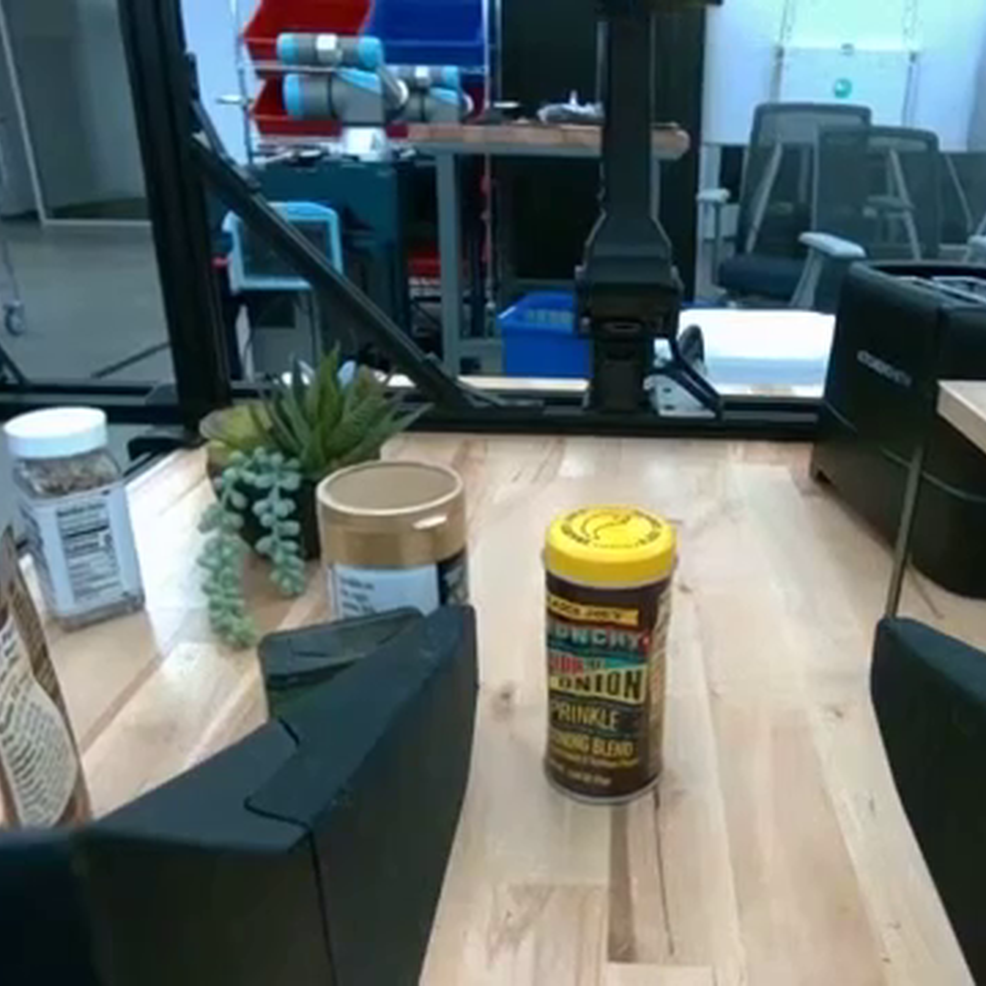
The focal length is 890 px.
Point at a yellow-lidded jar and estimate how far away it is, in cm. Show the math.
Position in the image: (609, 653)
Edge pixels: (610, 505), (610, 801)
Span in pixels = 801 - 505 = 296 px
Real span ≈ 11.6 cm
Depth = focal length × real span / span in pixels = 890 × 11.6 / 296 = 34.9 cm
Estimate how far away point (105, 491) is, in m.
0.446
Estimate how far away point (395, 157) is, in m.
2.504
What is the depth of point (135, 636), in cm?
45.3
